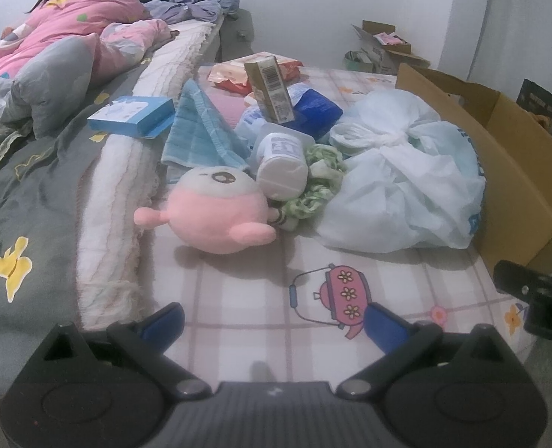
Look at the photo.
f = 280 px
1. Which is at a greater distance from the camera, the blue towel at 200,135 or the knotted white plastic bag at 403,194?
The blue towel
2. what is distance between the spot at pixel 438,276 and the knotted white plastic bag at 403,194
0.101 m
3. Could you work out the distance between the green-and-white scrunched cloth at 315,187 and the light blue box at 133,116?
0.233 m
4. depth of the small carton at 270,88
0.252 m
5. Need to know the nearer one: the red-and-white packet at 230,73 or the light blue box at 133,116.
The light blue box
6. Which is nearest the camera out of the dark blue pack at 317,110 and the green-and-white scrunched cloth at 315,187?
The green-and-white scrunched cloth
